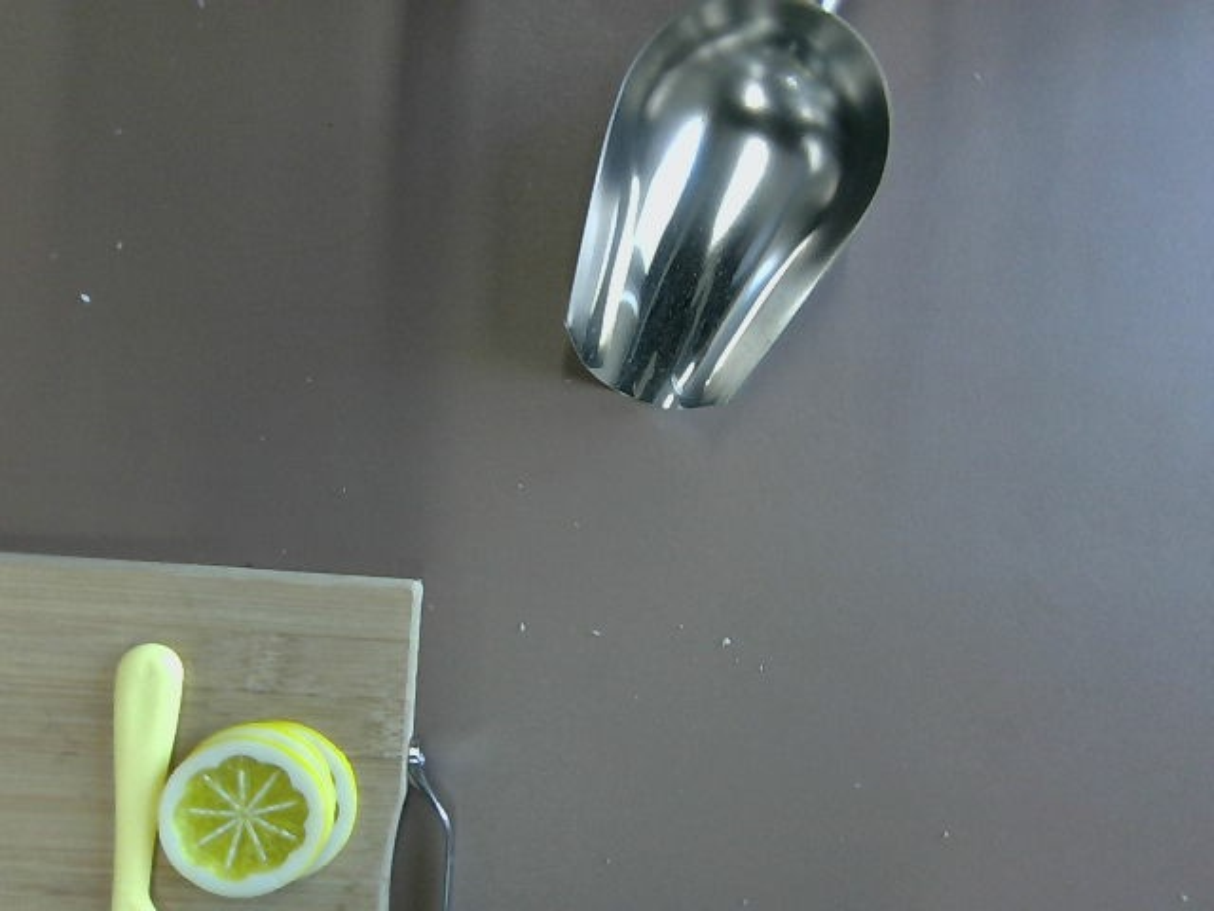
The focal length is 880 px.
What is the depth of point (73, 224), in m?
0.33
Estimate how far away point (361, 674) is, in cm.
32.4
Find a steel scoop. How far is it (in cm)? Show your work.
Position in the image: (733, 198)
Edge pixels: (599, 162), (850, 235)
Apparent size = sqrt((850 - 599)^2 + (235 - 162)^2) = 261 px
Real size ≈ 9.4 cm
Distance = focal length * real size / apparent size = 880 * 9.4 / 261 = 31.7 cm
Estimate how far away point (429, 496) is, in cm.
33.9
